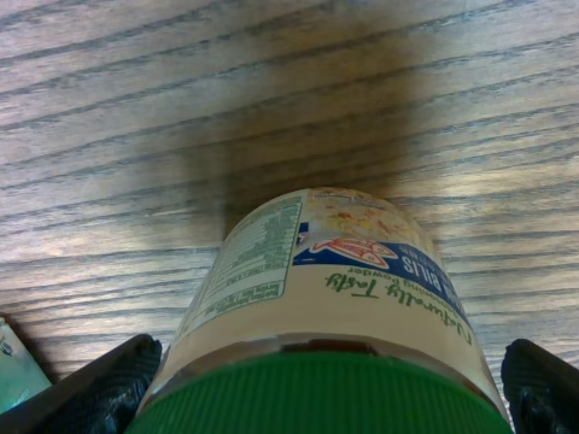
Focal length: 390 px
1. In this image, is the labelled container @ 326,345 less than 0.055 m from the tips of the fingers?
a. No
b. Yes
b
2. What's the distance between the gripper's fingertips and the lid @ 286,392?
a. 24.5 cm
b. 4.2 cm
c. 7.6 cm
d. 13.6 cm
b
